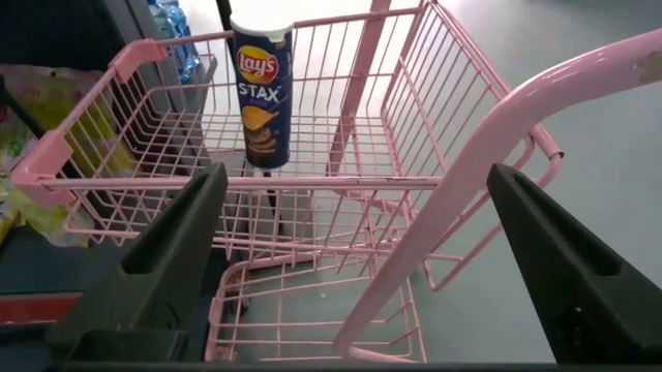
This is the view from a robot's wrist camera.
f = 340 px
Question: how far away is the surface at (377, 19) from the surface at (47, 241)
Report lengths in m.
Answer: approximately 0.608 meters

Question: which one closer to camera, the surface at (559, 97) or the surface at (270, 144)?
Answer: the surface at (559, 97)

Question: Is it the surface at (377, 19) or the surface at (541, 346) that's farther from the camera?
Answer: the surface at (541, 346)

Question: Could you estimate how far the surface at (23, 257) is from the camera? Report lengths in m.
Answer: approximately 0.486 meters

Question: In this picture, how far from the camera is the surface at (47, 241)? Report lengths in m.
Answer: approximately 0.505 meters

